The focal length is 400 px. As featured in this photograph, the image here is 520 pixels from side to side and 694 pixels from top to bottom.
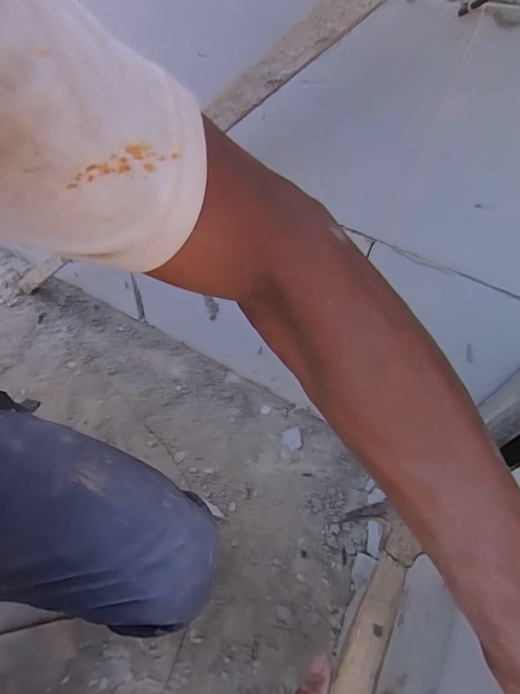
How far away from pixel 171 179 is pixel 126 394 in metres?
0.624

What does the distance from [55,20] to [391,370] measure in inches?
7.44

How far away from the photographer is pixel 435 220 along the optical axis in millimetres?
352

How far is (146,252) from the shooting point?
16.9cm

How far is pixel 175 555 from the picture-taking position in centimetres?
40.5

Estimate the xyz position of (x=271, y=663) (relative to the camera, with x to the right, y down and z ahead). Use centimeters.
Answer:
(1.5, 39.7, 54.6)

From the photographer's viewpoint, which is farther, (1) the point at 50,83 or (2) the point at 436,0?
(2) the point at 436,0

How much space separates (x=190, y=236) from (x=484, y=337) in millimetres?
363

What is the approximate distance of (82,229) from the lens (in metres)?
0.158

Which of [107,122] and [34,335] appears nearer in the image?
[107,122]

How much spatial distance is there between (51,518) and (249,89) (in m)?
0.408

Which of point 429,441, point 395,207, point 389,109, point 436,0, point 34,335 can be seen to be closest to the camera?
point 429,441

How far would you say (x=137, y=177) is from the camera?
0.487 feet

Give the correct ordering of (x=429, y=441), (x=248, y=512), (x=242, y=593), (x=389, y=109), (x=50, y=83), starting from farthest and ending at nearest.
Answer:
(x=248, y=512) → (x=242, y=593) → (x=389, y=109) → (x=429, y=441) → (x=50, y=83)

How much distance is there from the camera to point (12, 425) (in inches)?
16.72

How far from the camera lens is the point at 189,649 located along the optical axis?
21.30 inches

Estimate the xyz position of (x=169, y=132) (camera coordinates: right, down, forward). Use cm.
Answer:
(-3.7, -8.8, 15.5)

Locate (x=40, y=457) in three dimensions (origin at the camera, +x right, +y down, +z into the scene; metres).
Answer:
(-0.213, 0.104, 0.400)

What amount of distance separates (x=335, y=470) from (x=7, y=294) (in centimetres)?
72.6

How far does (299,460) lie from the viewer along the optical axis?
0.699m

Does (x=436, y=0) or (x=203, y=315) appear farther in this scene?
(x=203, y=315)

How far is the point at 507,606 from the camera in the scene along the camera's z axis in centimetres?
18.8

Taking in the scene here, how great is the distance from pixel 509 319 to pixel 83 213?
393 millimetres
